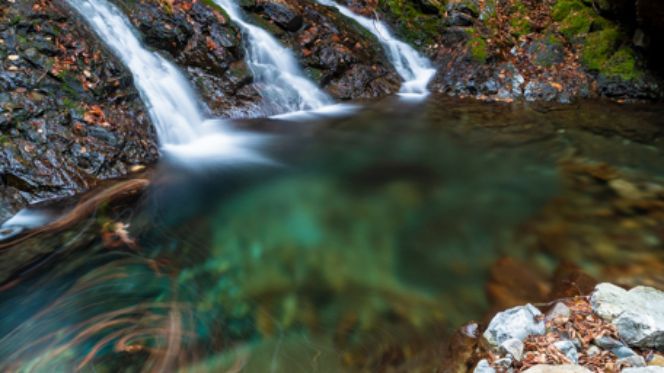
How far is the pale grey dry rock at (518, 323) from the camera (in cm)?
287.5
